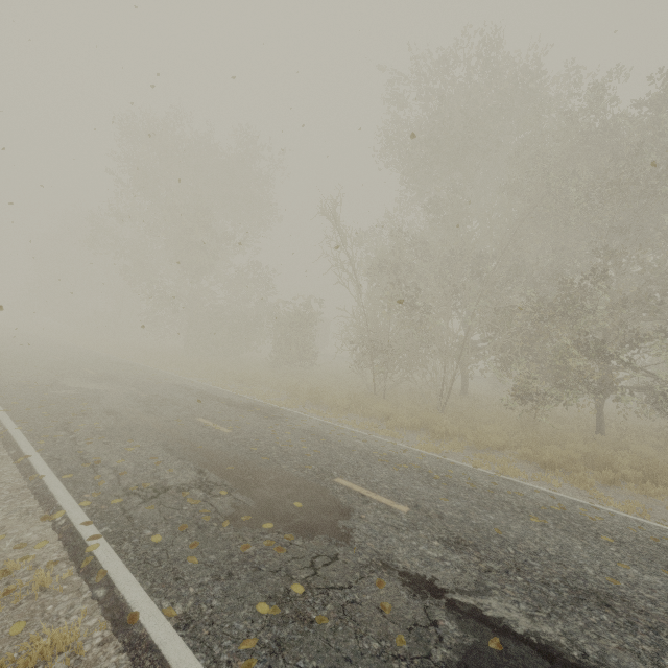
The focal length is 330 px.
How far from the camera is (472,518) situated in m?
5.47

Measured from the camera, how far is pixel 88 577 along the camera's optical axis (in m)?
3.67

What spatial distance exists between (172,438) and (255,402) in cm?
521

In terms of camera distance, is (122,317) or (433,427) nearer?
(433,427)

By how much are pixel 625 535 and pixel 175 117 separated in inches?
1215

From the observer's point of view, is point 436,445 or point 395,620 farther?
point 436,445

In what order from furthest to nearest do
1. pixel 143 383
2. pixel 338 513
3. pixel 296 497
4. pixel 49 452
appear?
pixel 143 383 → pixel 49 452 → pixel 296 497 → pixel 338 513

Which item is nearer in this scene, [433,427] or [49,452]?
[49,452]

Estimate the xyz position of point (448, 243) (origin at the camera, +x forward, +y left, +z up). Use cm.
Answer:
(1584, -542, 428)

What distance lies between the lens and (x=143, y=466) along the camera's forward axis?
245 inches

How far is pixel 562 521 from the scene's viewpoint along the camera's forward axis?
577 cm

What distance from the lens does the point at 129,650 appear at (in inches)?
115

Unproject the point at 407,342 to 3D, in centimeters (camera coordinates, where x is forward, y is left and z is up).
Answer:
(1656, -365, -44)

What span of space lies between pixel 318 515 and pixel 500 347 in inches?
487

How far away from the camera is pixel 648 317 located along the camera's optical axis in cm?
1307

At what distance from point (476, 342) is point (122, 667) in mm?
19093

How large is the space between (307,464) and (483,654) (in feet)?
14.3

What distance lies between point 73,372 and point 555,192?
2110 cm

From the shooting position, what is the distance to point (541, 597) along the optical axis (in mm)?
3814

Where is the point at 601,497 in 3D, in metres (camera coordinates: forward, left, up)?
(7.62, -6.11, -3.73)

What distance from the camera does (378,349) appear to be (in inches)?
662

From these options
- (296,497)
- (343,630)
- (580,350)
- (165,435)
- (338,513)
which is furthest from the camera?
(580,350)

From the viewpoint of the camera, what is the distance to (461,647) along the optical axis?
10.2 feet
